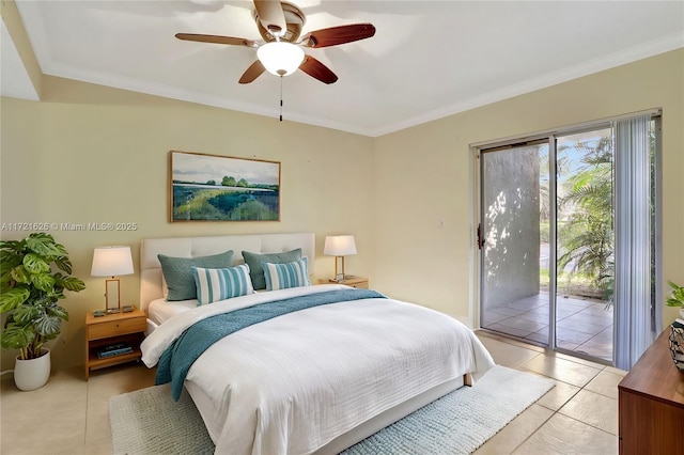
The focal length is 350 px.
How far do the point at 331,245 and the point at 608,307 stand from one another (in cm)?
281

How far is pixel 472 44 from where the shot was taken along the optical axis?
261 centimetres

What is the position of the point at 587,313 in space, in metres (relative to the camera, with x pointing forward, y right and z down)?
(3.20, 2.26, 0.79)

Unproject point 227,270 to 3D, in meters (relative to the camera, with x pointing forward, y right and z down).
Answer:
(3.12, -1.03, 0.39)

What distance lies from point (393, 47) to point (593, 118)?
1.84 m

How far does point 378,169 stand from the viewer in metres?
5.07

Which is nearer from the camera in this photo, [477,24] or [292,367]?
[292,367]

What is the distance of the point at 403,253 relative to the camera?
185 inches

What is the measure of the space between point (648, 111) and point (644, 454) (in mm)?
2507

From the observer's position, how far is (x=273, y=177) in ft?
13.5

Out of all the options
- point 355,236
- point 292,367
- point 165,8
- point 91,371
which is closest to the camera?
point 292,367

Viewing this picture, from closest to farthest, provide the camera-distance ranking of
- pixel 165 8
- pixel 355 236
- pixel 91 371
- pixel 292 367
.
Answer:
pixel 292 367, pixel 165 8, pixel 91 371, pixel 355 236

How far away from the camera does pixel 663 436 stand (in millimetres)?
1343

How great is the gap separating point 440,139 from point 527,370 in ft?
8.60

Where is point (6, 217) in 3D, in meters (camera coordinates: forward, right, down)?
(2.78, -2.68, -0.08)

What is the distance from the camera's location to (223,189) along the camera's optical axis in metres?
3.78

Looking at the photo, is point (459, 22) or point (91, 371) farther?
point (91, 371)

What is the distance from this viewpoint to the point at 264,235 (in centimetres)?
397

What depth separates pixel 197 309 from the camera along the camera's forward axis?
2564mm

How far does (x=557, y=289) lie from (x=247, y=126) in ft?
12.0

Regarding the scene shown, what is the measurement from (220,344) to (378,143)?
3804mm

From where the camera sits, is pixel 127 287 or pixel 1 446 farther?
pixel 127 287

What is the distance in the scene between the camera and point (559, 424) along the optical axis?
2158 millimetres
